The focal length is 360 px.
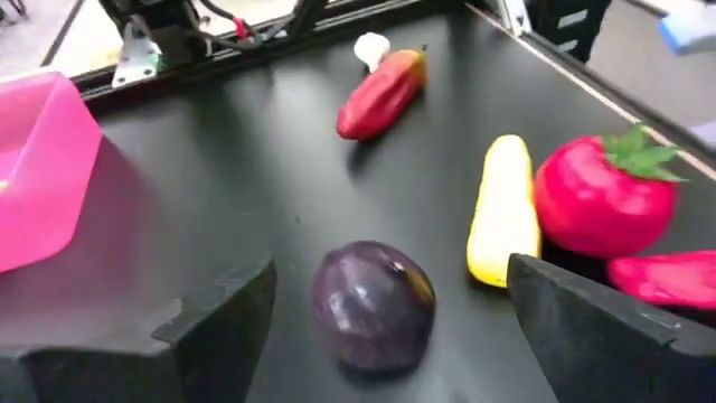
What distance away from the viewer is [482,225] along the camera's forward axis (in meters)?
0.216

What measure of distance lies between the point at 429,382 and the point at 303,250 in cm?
11.9

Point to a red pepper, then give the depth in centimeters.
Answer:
[674, 279], 17.7 centimeters

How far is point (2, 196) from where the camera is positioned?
0.791 ft

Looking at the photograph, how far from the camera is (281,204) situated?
288 millimetres

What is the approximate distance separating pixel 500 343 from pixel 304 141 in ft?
0.754

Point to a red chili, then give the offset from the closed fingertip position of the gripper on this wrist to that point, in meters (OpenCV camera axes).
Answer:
(380,94), offset (0.008, -0.117, 0.213)

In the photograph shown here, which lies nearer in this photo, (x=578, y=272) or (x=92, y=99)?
(x=578, y=272)

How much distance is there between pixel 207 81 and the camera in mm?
428

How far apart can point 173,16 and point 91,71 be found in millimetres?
174

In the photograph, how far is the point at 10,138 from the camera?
36.9cm

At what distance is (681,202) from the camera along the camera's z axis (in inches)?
9.48

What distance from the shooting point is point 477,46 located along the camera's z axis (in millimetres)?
402

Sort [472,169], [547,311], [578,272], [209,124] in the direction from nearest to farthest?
[547,311]
[578,272]
[472,169]
[209,124]

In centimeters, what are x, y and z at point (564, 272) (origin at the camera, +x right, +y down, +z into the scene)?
(5.1, 1.7, 9.0)

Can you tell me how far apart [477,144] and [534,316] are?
0.757ft

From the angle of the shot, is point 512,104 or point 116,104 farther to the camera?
point 116,104

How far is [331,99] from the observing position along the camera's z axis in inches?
14.66

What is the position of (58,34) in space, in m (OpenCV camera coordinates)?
(-2.337, -1.318, 2.769)
